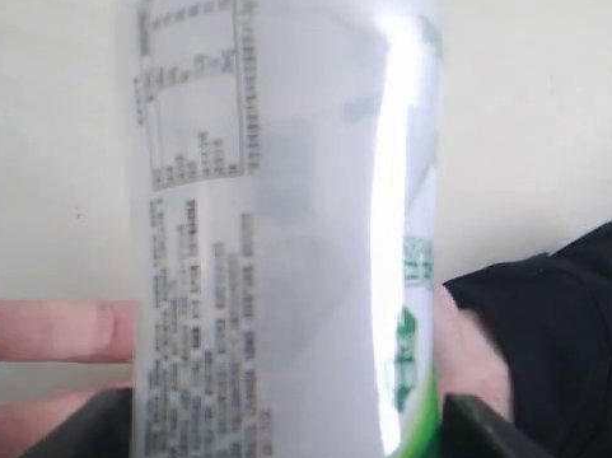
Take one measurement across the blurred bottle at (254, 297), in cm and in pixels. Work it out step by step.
True size ≈ 4.6 cm
Edge pixels: (138, 296), (403, 300)
Size in pixels = √((403 − 138)² + (300 − 296)²) = 265 px
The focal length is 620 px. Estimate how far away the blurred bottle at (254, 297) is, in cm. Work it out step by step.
Distance = focal length × true size / size in pixels = 620 × 4.6 / 265 = 10.8 cm
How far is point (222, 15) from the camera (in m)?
0.106
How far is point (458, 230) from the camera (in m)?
0.355
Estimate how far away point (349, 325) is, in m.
0.103
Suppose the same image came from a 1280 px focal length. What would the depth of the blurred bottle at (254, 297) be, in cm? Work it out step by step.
Distance = focal length × true size / size in pixels = 1280 × 4.6 / 265 = 22.2 cm
